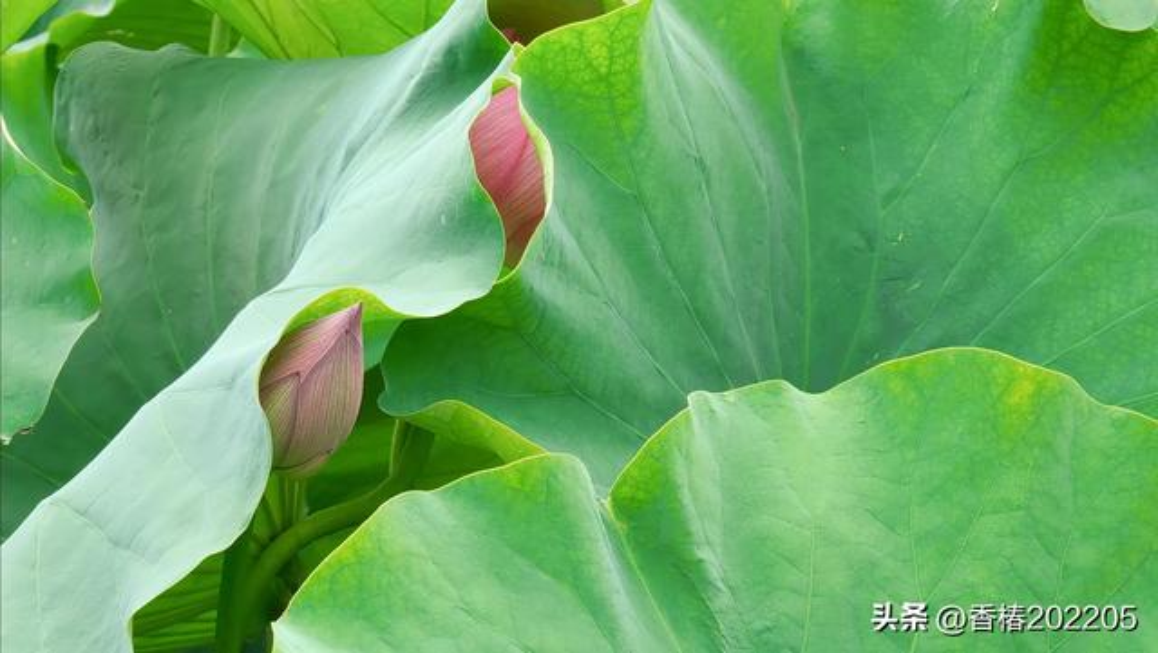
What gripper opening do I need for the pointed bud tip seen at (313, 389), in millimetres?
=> 55 millimetres.
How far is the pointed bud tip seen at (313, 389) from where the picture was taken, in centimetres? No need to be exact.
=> 137 centimetres.
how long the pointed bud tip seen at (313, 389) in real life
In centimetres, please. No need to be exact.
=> 9 centimetres.
